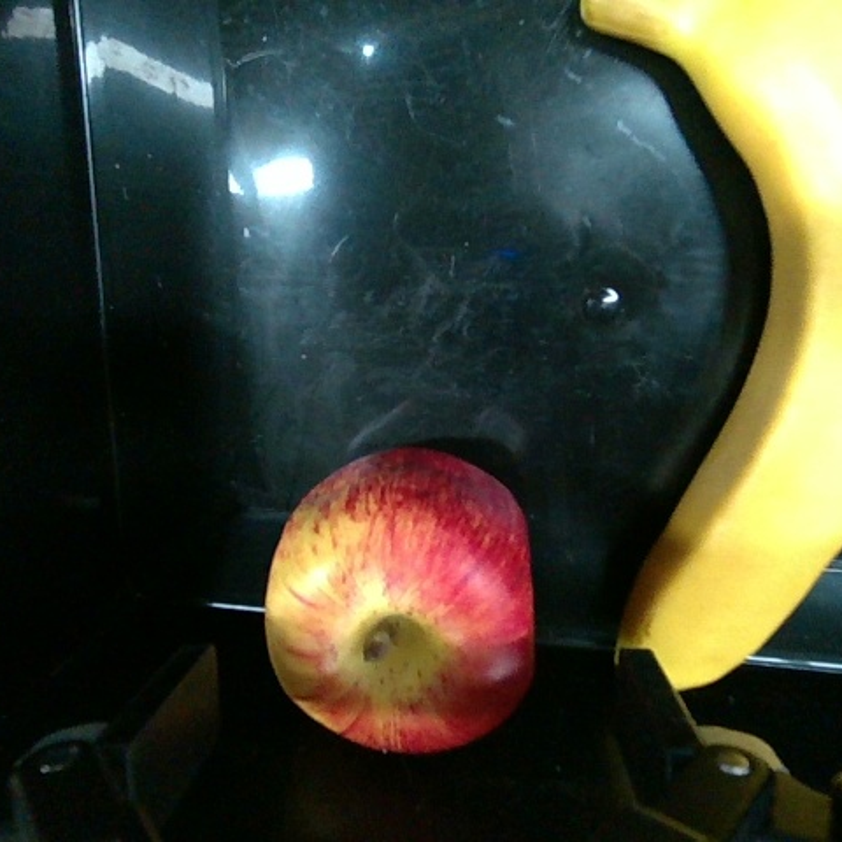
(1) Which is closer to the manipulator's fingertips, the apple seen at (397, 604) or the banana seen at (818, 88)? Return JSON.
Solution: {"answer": "apple"}
